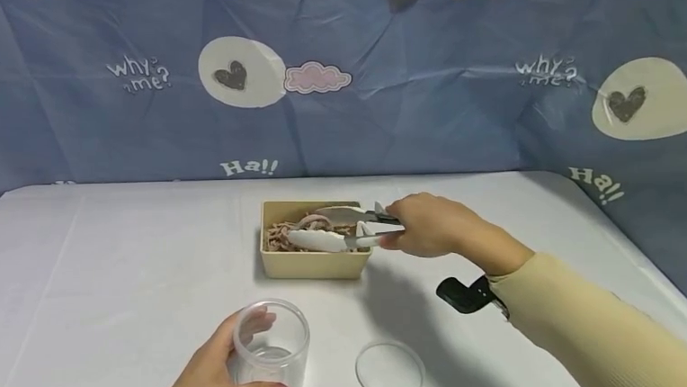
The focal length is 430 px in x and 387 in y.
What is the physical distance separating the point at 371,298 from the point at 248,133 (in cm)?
32.3

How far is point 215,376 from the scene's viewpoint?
1.325 feet

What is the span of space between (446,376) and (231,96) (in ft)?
1.552

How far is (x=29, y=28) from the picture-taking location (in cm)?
47.9

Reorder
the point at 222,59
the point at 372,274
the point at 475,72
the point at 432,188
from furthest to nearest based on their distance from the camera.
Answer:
the point at 432,188
the point at 475,72
the point at 372,274
the point at 222,59

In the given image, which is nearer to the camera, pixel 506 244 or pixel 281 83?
pixel 506 244

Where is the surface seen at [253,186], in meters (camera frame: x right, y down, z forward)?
(-0.165, -0.015, 0.777)

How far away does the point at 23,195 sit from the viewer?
0.649 m

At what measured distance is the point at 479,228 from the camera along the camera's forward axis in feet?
1.377

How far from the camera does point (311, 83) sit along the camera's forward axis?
593mm

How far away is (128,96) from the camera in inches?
22.74

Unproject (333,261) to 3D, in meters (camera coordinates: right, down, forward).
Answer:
(-0.015, 0.102, 0.600)

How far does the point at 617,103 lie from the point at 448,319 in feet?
1.297

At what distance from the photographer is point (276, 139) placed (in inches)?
26.62

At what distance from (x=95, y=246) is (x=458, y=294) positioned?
19.52 inches

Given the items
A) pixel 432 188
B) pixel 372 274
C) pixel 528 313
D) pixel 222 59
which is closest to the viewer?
pixel 528 313

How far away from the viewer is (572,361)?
375 millimetres

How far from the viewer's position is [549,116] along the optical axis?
0.752m

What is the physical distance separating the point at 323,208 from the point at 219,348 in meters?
0.262

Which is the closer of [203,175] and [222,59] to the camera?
[222,59]

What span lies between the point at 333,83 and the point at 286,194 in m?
0.242

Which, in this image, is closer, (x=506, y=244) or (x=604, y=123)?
(x=506, y=244)

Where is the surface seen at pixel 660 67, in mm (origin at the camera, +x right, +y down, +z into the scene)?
(379, -172, 596)
